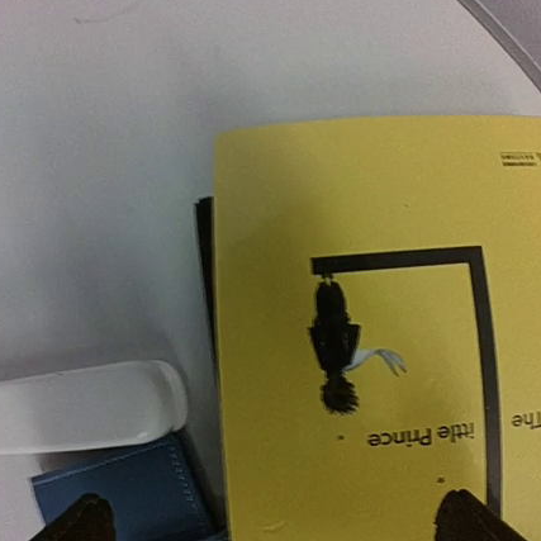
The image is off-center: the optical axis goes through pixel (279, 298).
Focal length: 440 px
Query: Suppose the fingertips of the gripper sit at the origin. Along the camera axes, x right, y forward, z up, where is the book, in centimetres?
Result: (4.3, 4.5, 3.5)
